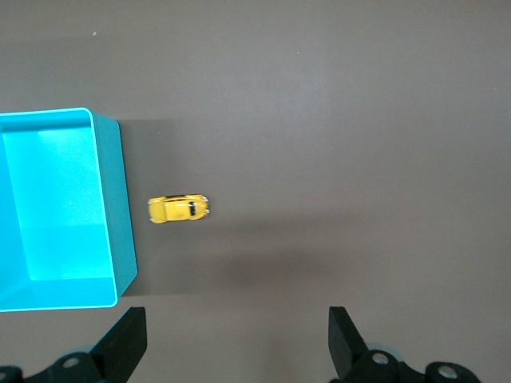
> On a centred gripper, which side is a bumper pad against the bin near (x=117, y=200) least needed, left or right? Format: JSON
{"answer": "right"}
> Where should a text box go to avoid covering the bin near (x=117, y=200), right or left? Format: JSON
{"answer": "right"}
